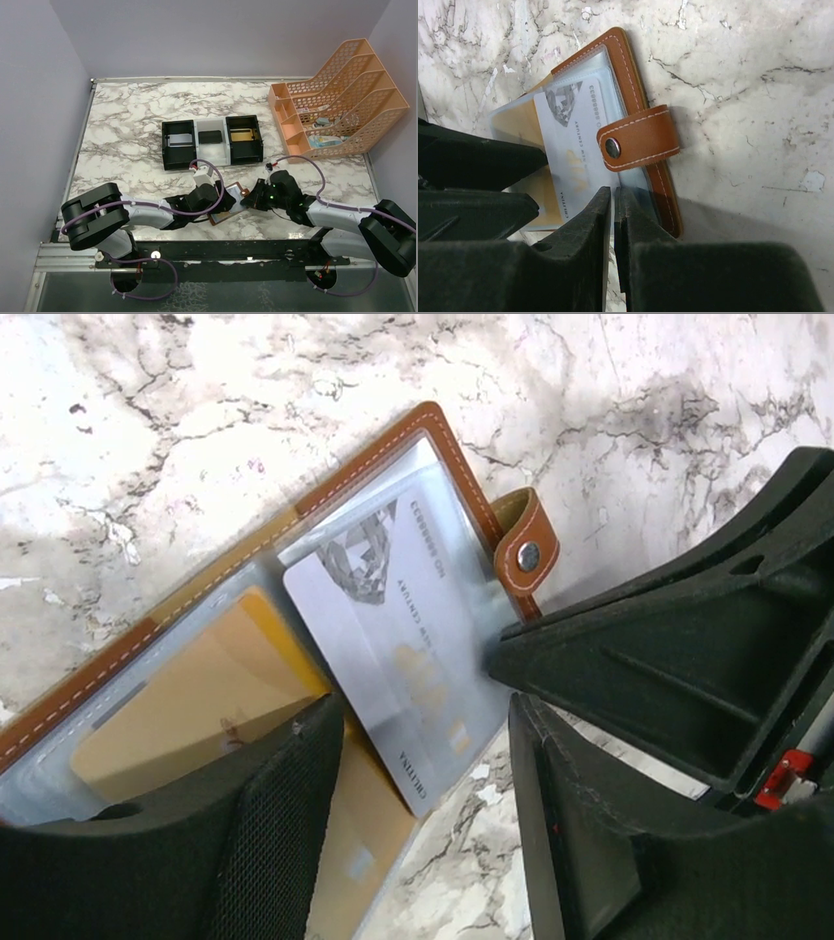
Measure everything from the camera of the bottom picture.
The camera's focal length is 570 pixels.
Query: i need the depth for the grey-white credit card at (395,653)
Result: 16.4 cm
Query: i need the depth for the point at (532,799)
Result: 10.8 cm
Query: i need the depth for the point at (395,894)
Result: 18.2 cm
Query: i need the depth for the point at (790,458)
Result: 17.5 cm
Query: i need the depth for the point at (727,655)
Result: 15.9 cm
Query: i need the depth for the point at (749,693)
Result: 15.7 cm
